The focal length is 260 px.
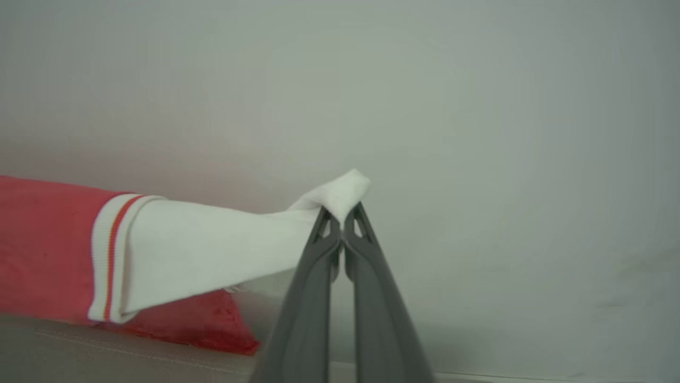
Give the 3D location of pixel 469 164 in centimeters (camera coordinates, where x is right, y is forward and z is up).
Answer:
(12.3, 24.4, 2.2)

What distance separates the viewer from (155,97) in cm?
21.3

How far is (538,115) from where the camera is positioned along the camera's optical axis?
0.719 ft

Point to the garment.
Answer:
(48, 250)

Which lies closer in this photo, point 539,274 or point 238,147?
point 238,147

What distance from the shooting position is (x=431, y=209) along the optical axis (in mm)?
273

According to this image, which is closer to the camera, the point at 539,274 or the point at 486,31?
the point at 486,31

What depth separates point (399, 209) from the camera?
27.3cm

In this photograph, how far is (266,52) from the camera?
0.640 ft

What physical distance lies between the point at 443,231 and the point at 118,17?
1.137 ft

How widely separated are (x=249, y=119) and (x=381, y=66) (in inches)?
4.60

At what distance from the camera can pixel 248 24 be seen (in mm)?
185

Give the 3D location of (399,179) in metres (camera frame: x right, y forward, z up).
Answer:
(0.059, 0.254, 0.008)

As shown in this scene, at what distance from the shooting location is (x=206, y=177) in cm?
25.4

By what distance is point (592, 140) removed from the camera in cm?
23.0

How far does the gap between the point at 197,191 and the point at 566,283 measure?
478mm

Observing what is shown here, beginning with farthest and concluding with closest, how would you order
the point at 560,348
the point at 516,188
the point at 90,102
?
the point at 560,348 → the point at 516,188 → the point at 90,102

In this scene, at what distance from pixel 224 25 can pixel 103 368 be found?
0.39m
